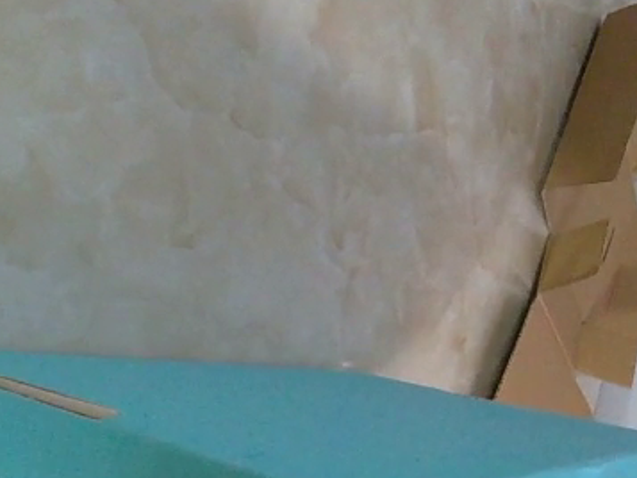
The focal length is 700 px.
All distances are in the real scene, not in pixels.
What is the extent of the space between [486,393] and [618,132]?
183 millimetres

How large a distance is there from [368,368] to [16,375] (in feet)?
0.692

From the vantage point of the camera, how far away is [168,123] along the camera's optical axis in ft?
0.689

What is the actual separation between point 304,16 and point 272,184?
0.197 ft

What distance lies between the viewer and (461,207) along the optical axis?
38.3cm

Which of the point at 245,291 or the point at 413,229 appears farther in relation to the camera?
the point at 413,229

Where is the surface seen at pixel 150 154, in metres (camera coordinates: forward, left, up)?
(0.206, 0.049, 0.024)

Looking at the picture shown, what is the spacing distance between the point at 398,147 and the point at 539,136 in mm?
180

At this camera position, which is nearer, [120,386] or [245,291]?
[120,386]

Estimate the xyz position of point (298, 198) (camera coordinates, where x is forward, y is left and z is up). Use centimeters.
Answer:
(26.7, 0.8, 1.5)

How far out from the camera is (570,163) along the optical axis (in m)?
0.464

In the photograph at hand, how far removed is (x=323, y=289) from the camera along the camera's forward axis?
0.287 m

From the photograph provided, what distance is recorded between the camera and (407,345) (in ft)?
1.168

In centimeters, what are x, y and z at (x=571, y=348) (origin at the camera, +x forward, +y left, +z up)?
(59.3, -21.3, -9.3)

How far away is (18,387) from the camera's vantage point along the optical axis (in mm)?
123

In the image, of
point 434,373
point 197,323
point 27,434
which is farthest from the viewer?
point 434,373

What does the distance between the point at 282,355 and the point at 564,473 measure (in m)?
0.158

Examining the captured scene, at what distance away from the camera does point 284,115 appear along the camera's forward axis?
253mm

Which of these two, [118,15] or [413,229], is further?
[413,229]

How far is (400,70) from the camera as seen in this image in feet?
1.025

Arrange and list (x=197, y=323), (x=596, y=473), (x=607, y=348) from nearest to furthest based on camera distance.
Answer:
(x=596, y=473) → (x=197, y=323) → (x=607, y=348)

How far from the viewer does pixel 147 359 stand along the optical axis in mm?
214

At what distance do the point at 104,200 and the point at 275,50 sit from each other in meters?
0.086
